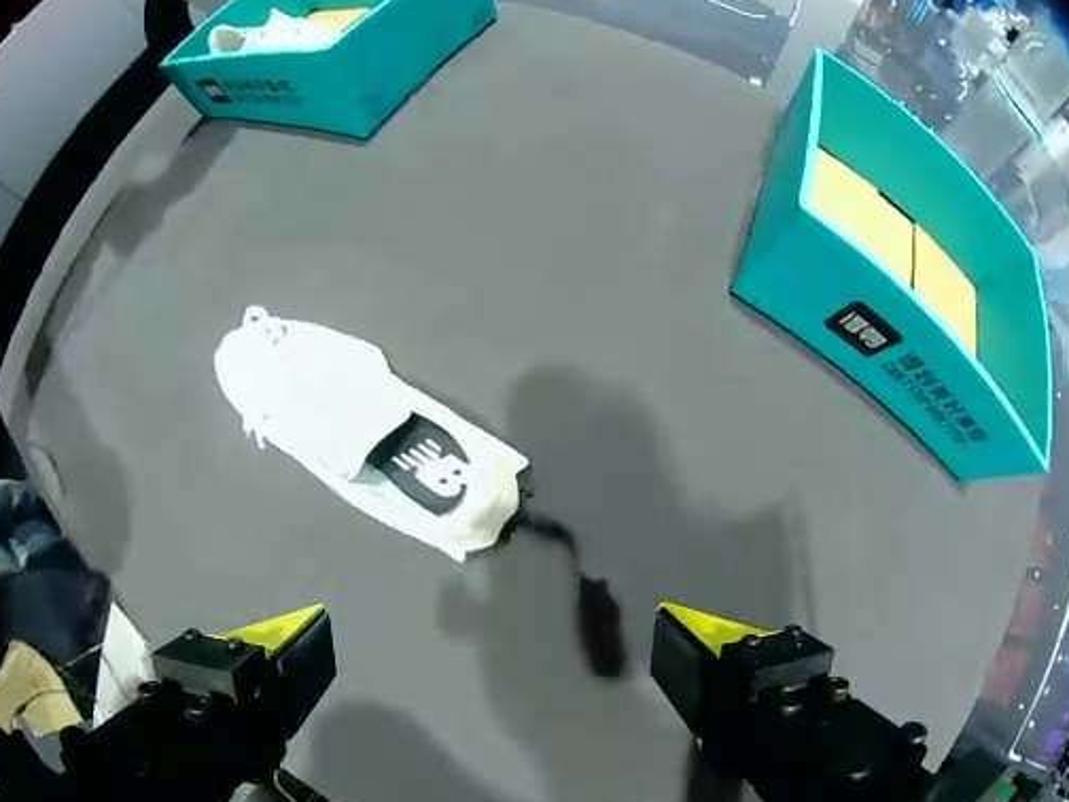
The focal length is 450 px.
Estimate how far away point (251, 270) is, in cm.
39.6
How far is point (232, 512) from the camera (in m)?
0.37
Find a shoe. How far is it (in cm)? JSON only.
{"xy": [367, 431], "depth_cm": 26.1}
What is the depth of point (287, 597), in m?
0.36
